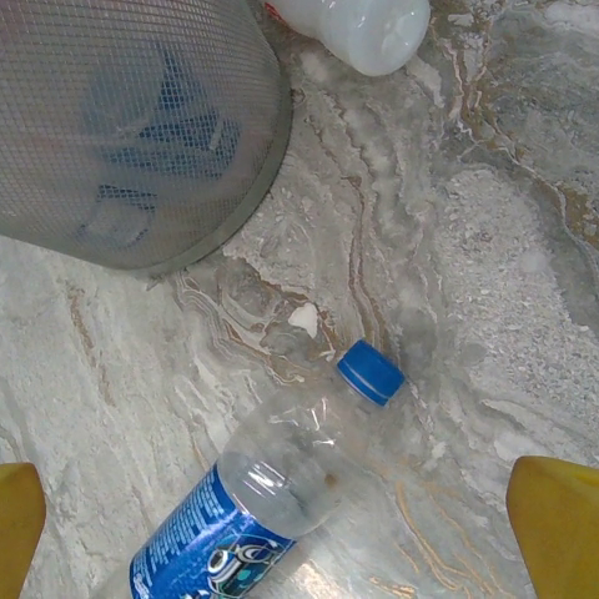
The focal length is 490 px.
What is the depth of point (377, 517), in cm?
25.1
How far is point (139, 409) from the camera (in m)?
0.34
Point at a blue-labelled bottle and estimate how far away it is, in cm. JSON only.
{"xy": [282, 493], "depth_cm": 24.1}
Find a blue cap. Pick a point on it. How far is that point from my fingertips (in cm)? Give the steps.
Where the fingertips would meet: pixel (276, 484), depth: about 9.3 cm
Blue cap: pixel (370, 372), depth: about 22.8 cm
Forward = object depth - fingertip depth = 22.8 - 9.3 = 13.5 cm
Right of the fingertips: about 4.5 cm
Down from the fingertips: about -0.2 cm
Straight-line distance = sqrt(forward^2 + right^2 + down^2) = sqrt(13.5^2 + 4.5^2 + (-0.2)^2) = 14.2 cm
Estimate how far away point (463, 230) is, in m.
0.26
